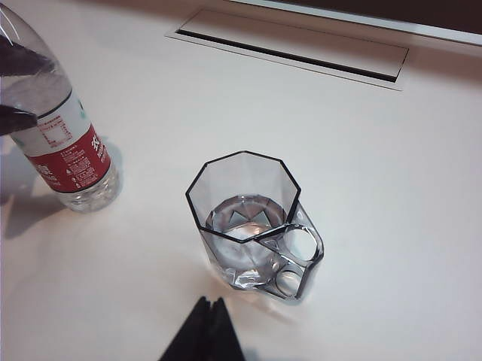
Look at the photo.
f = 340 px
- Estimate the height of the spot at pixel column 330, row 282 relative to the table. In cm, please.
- 0.0 centimeters
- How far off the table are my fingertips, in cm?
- 19.8 centimeters
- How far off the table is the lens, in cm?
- 29.5 centimeters
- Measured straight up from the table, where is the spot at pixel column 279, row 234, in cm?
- 9.9 centimeters
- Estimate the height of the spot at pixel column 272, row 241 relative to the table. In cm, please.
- 9.5 centimeters
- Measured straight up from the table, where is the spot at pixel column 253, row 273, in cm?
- 3.5 centimeters
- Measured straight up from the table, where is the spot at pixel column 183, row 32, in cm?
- 0.0 centimeters
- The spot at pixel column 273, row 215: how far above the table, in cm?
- 3.9 centimeters
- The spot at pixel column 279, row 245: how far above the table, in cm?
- 9.2 centimeters
